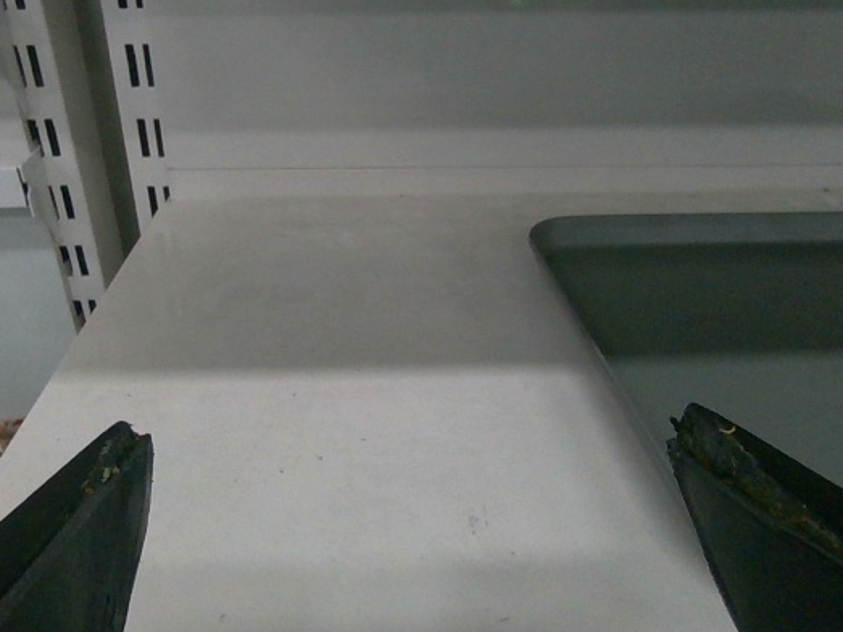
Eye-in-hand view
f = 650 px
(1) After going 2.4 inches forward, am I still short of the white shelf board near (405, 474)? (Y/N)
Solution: Y.
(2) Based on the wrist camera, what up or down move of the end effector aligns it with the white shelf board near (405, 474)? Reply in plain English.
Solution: About 4.4 inches down.
